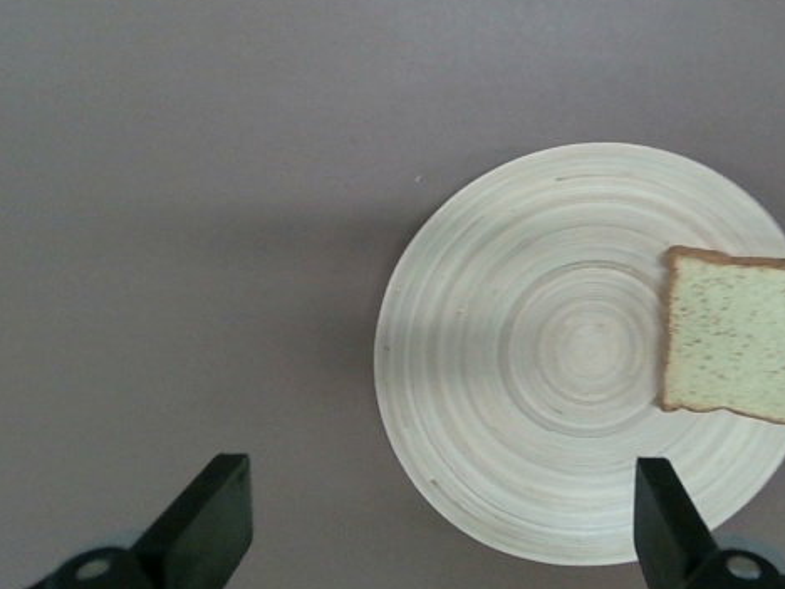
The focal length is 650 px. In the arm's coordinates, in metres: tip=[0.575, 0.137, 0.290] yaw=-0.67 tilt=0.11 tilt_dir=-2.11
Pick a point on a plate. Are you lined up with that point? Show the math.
Plate: at (549, 351)
Spot straight below the gripper: (464, 238)
Error right in the image ≈ 0.057 m
Error up in the image ≈ -0.089 m
Image right, in the arm's axes = (cos(yaw), sin(yaw)) = (cos(-0.67), sin(-0.67)) = (0.784, -0.621)
Image up, in the arm's axes = (-sin(yaw), cos(yaw)) = (0.621, 0.784)
Move = error right × image right + error up × image up = 0.057 × (0.784, -0.621) + (-0.089) × (0.621, 0.784) = (-0.011, -0.105) m
New position = tip + move = (0.575, 0.137) + (-0.011, -0.105) = (0.564, 0.032) m
Length of the move = √((-0.011)² + (-0.105)²) = 0.106 m
Lined up (within 0.02 m)? 0.106 ≥ 0.02, so no
